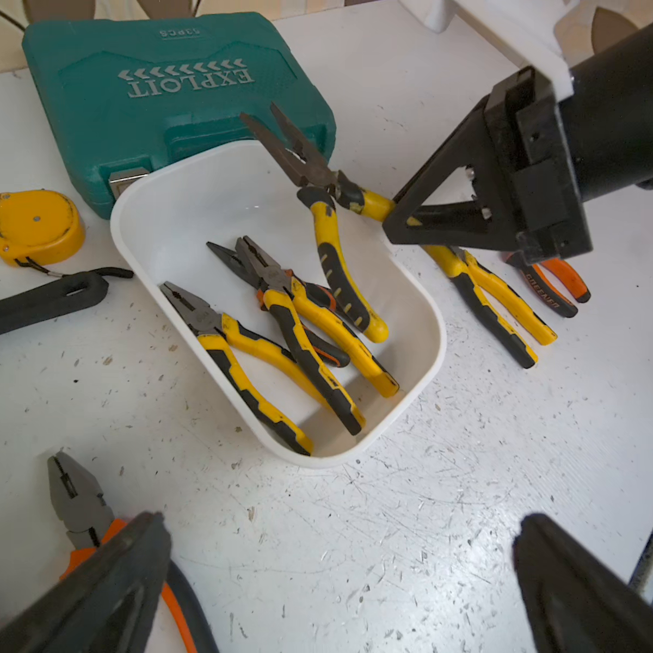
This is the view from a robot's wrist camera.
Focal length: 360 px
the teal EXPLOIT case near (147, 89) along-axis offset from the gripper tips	13 inches
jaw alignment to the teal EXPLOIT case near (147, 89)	left 7 inches, up 5 inches
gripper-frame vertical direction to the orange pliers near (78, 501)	down
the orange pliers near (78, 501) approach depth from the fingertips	3 inches
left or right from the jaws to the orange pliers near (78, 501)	left
